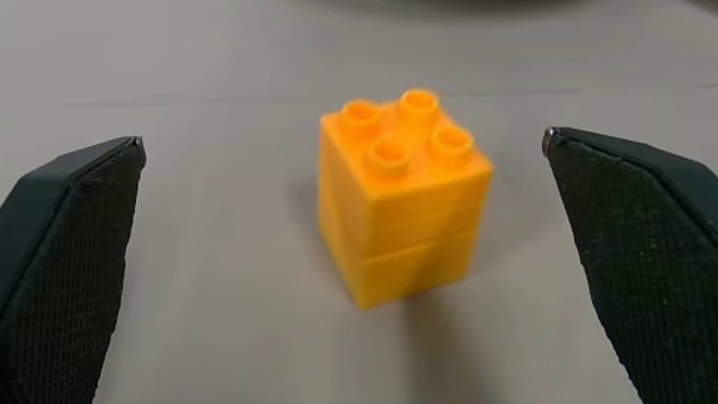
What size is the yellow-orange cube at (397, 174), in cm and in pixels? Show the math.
Real span ≈ 4.8 cm
Endpoints: (375, 104), (434, 286)
Span in the image = √((434 - 375)² + (286 - 104)²) = 191 px
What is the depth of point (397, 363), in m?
0.129
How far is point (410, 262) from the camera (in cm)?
13.7
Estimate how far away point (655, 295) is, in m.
0.072
